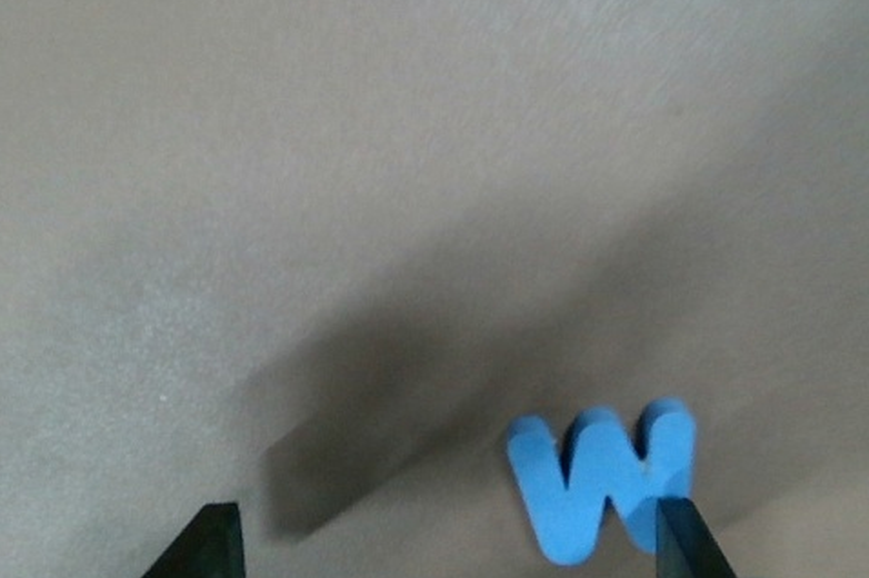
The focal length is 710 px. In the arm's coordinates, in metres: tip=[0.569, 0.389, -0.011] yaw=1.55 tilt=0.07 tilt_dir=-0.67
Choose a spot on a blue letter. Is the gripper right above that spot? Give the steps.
Blue letter: at (568, 509)
Going straight down, the gripper lands at: (450, 509)
Offset right in the picture ~ 0.026 m
Offset up in the picture ~ 0.006 m
Picture right, in the arm's axes = (cos(yaw), sin(yaw)) = (cos(1.55), sin(1.55)) = (0.021, 1.000)
Picture up, in the arm's axes = (-sin(yaw), cos(yaw)) = (-1.000, 0.021)
Move = offset right * picture right + offset up * picture up = 0.026 * (0.021, 1.000) + 0.006 * (-1.000, 0.021) = (-0.005, 0.026) m
Goal = tip + move = (0.569, 0.389) + (-0.005, 0.026) = (0.564, 0.415) m
Distance to move = sqrt((-0.005)**2 + 0.026**2) = 0.026 m
Lined up (within 0.02 m)? 0.026 >= 0.02, so no
